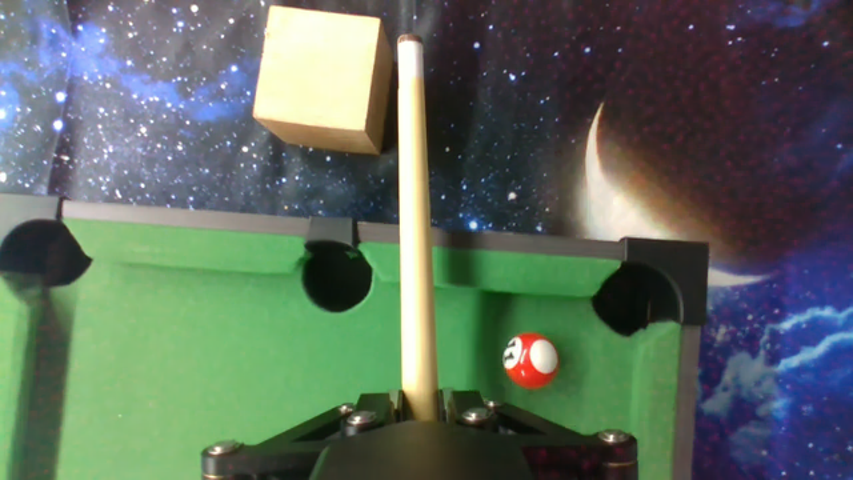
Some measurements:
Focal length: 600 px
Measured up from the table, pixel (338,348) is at 2.1 in.
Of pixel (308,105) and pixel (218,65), pixel (218,65) is lower.
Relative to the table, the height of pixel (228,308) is 2.1 in.
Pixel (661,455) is 2.8 in above the table.
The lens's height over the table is 13.8 in.
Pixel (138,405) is 2.1 in above the table.
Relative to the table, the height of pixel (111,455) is 2.1 in.
